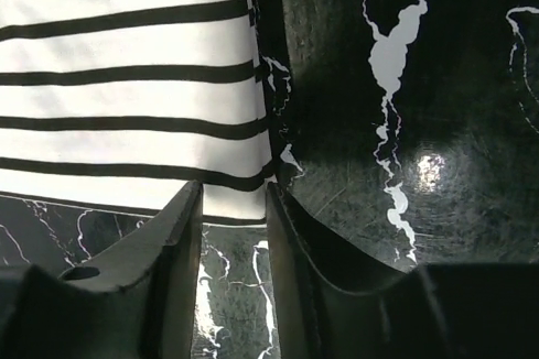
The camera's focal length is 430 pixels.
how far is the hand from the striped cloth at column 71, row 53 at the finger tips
7.6 cm

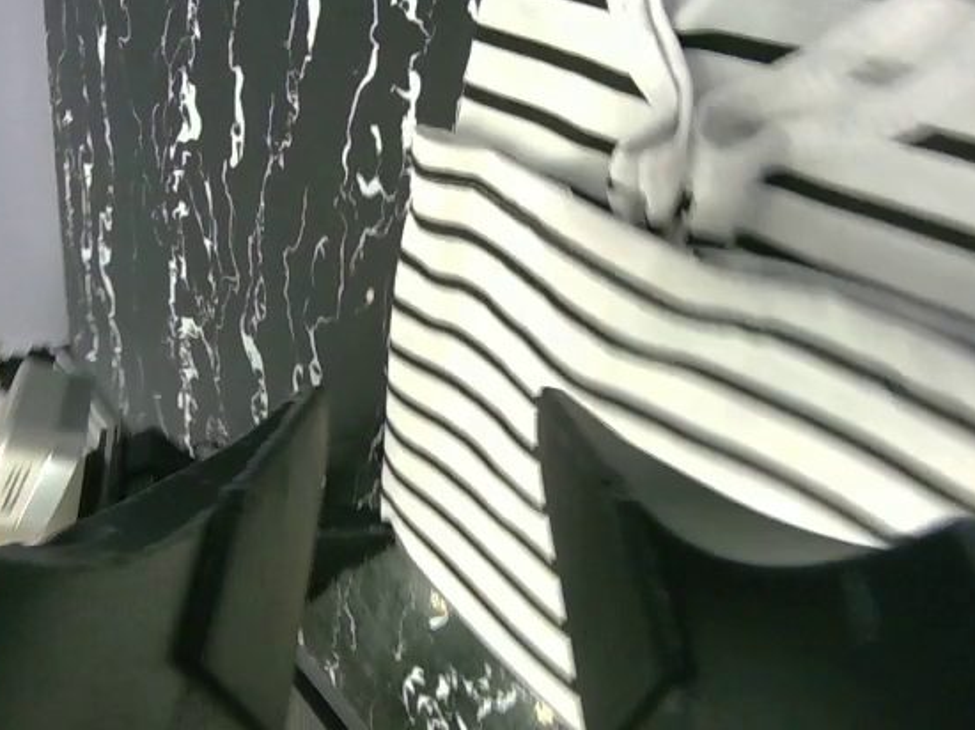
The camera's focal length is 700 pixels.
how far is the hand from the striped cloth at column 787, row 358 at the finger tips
10.0 cm

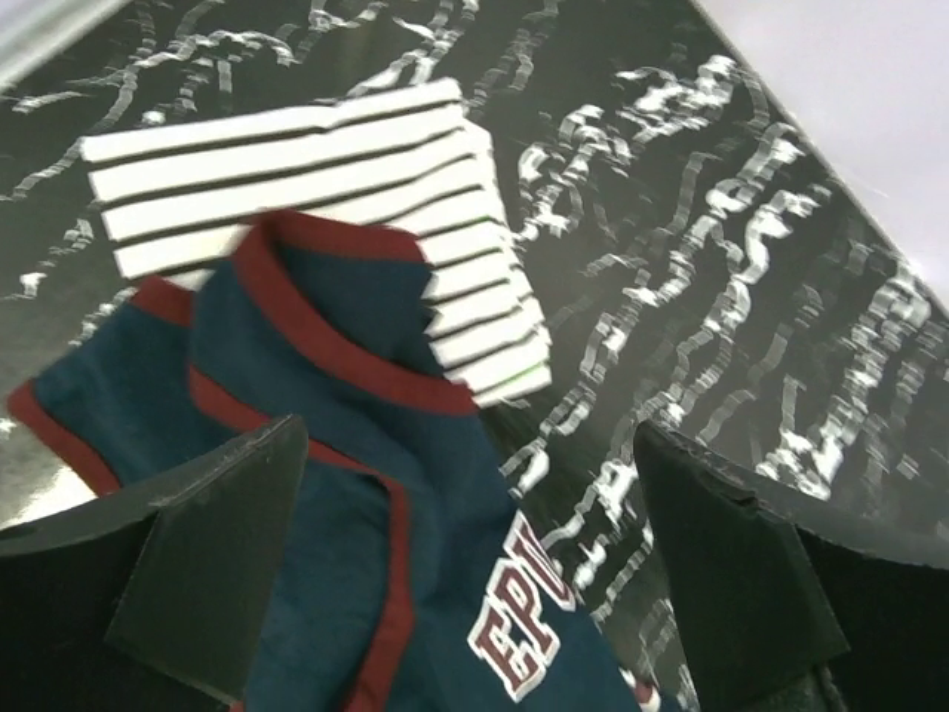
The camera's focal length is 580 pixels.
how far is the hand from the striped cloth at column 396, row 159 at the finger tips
23.0 cm

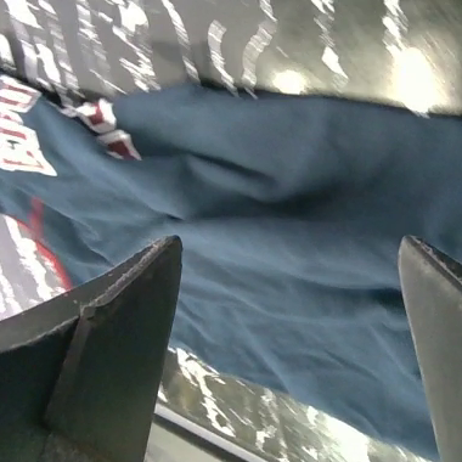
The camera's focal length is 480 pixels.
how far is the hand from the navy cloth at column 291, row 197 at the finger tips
10.9 cm

